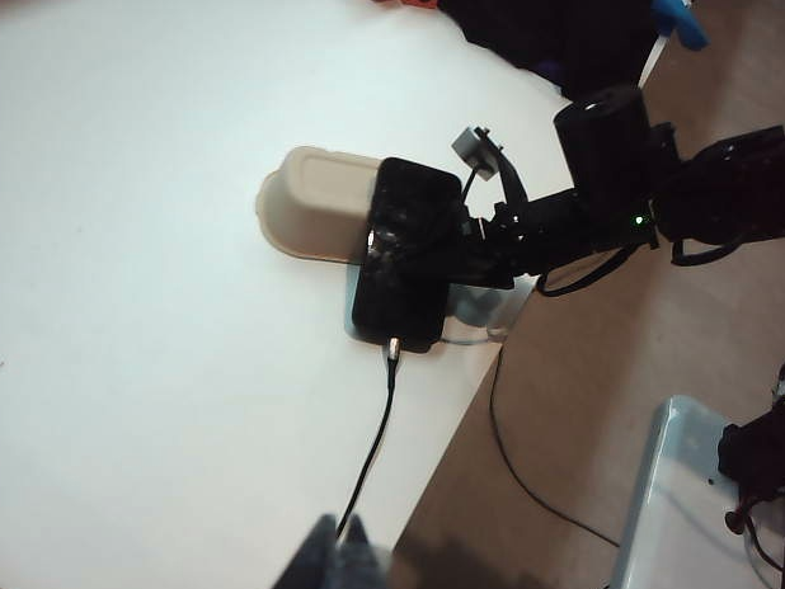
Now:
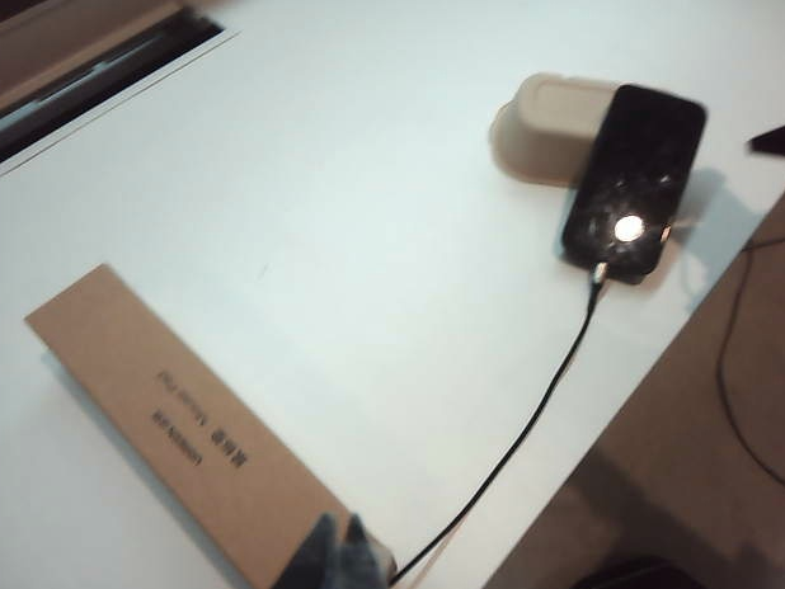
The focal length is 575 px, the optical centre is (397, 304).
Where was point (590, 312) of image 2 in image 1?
[391, 389]
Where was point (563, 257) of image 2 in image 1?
[355, 334]
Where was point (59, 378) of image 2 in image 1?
out of view
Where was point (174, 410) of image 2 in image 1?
out of view
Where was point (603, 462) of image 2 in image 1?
hidden
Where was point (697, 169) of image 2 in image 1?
hidden
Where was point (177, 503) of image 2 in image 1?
out of view
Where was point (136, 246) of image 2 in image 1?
out of view
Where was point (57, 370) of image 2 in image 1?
out of view
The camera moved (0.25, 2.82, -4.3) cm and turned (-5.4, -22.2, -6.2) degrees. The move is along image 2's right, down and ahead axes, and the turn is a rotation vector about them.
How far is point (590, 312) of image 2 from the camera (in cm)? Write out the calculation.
In image 1: (391, 389)
Lens distortion: small
With the camera's turn undone = (391, 389) rotated by (5.4, 22.2, 6.2) degrees = (616, 349)
Parallax in y = 349 − 312 = 37 px
Pixels from centre = 349 − 304 = 45 px
Depth = (focal length × move down − pixels from centre × move ahead) ÷ parallax = (575 × 2.82 − 45 × (-4.3)) ÷ 37 = (1621.5 − (-193.5)) ÷ 37 = 1815 ÷ 37 = 49.1 cm
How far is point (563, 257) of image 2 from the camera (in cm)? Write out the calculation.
In image 1: (355, 334)
Lens distortion: small
With the camera's turn undone = (355, 334) rotated by (5.4, 22.2, 6.2) degrees = (584, 287)
Parallax in y = 287 − 257 = 30 px
Pixels from centre = 287 − 304 = -17 px
Depth = (focal length × move down − pixels from centre × move ahead) ÷ parallax = (575 × 2.82 − (-17) × (-4.3)) ÷ 30 = (1621.5 − 73.1) ÷ 30 = 1548.4 ÷ 30 = 51.6 cm
